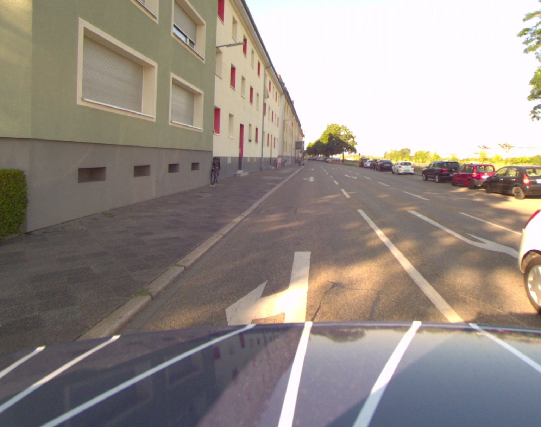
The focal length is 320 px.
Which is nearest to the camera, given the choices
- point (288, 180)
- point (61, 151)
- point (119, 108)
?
point (61, 151)

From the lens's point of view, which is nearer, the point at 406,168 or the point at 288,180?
the point at 288,180

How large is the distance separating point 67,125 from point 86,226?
2109mm

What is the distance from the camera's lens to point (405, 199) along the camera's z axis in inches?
476

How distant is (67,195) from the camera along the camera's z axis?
6.82m

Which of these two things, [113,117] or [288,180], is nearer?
[113,117]

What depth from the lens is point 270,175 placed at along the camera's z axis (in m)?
25.2

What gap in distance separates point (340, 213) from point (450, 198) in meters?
7.18

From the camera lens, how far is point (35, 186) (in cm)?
610

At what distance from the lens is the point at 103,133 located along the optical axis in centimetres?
754

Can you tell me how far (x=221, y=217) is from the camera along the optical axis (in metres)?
8.94

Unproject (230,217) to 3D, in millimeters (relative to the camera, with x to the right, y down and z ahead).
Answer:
(-1018, 68, 8889)

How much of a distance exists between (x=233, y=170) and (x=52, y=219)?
14.3m

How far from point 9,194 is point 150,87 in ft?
17.0

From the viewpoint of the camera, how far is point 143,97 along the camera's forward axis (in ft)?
30.7

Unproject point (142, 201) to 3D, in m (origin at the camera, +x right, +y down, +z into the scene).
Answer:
(-3.51, -0.41, 9.58)

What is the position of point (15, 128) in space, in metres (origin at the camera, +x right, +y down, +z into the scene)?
(-4.07, -1.42, 5.57)

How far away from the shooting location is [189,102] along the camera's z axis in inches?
506

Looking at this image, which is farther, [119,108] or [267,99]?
[267,99]

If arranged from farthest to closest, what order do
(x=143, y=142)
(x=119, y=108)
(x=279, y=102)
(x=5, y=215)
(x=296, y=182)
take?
(x=279, y=102) > (x=296, y=182) > (x=143, y=142) > (x=119, y=108) > (x=5, y=215)

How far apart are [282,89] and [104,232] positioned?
36.9 m

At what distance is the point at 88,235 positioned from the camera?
6723 mm

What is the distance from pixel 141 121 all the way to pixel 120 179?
1726 millimetres
